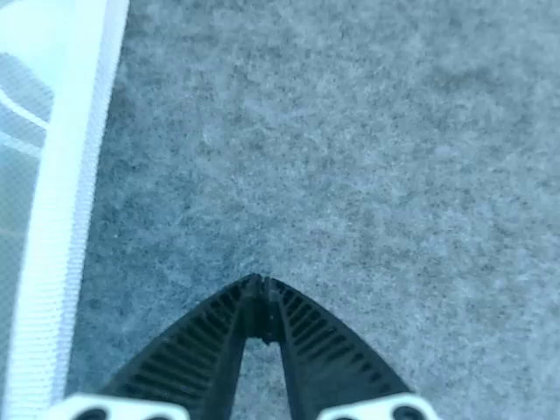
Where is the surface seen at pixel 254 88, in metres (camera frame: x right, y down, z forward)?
(-0.013, -0.045, 0.146)

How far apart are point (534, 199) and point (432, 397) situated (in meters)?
0.077

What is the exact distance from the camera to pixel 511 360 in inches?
5.22

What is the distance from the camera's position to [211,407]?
0.081m

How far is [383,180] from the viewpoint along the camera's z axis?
0.464ft

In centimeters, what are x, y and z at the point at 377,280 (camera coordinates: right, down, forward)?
(3.0, 2.4, 13.6)

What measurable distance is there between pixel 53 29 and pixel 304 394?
0.148 m

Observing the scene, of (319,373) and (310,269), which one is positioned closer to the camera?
(319,373)

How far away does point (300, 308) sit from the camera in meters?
0.109

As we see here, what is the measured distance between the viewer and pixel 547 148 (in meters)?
0.144

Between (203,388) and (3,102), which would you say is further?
(3,102)

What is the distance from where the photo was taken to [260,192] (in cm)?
14.0

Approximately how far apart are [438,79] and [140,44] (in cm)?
11.2

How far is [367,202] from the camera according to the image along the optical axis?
0.460 feet

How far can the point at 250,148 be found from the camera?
0.468ft

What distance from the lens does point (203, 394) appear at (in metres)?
0.082

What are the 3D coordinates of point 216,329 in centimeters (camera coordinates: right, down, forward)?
(-1.9, 3.0, 10.1)

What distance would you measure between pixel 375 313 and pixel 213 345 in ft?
0.202

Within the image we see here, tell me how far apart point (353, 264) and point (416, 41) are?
88mm

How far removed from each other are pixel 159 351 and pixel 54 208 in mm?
43

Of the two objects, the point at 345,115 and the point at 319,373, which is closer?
the point at 319,373
